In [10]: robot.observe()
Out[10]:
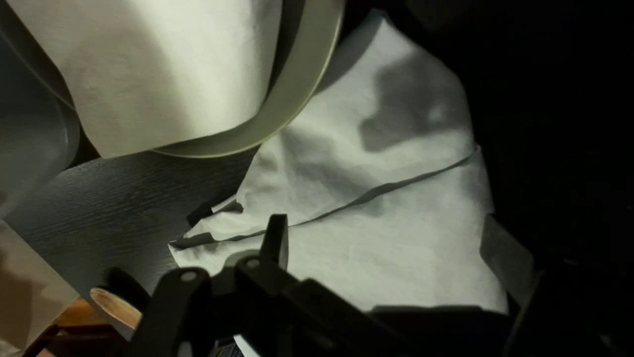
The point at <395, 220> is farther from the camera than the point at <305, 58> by 0.074 m.
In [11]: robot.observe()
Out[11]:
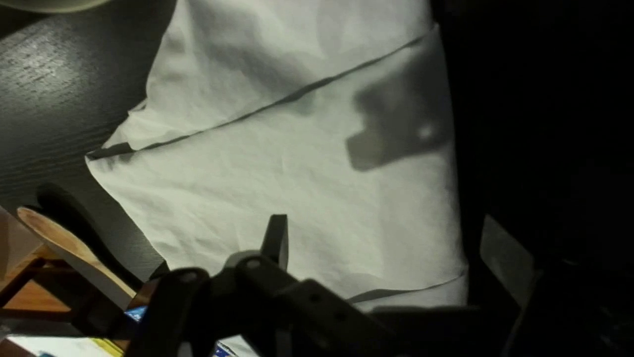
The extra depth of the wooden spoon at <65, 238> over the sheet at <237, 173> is 0.138 m.
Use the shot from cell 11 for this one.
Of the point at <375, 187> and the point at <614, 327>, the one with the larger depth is the point at <375, 187>.
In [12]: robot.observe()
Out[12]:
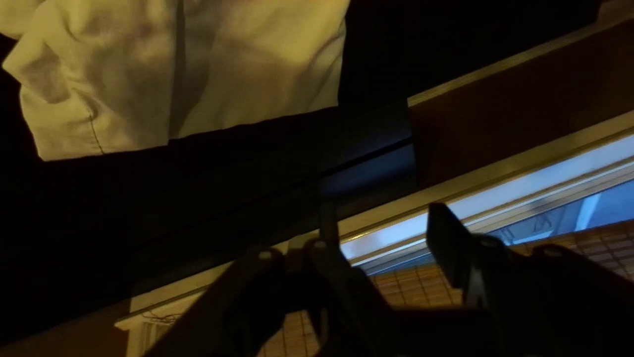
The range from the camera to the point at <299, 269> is 0.120 m.
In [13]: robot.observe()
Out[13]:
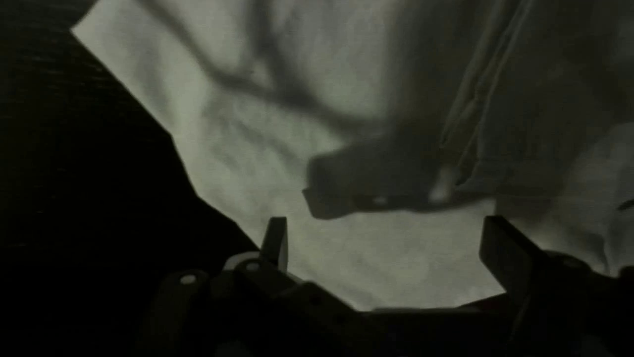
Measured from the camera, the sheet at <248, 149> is 0.163 m away.
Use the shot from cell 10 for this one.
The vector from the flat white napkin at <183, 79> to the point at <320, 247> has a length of 0.145 m.
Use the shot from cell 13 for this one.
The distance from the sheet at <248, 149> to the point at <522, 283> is 0.120 m.
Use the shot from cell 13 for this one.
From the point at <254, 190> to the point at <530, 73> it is 0.126 m.
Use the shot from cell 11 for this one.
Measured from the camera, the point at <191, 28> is 0.171 m away.
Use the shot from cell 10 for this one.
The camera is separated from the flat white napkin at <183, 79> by 0.162 m.
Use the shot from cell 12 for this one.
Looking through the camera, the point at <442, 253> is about 0.156 m away.
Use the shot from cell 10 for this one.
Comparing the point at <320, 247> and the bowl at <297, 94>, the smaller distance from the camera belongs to the bowl at <297, 94>.
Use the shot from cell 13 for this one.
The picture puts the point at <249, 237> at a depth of 0.213 m.
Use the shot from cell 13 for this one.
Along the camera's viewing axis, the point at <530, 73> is 0.134 m out.
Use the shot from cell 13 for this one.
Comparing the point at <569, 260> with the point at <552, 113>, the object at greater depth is the point at <552, 113>.
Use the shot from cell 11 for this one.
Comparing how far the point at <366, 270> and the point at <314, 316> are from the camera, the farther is the point at <366, 270>.
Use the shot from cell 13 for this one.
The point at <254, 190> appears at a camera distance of 0.178 m.
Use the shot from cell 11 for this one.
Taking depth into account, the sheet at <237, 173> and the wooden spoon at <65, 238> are 0.253 m apart.
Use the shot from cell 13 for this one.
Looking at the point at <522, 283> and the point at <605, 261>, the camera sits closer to the point at <522, 283>.
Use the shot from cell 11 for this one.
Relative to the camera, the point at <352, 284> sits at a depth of 0.273 m.
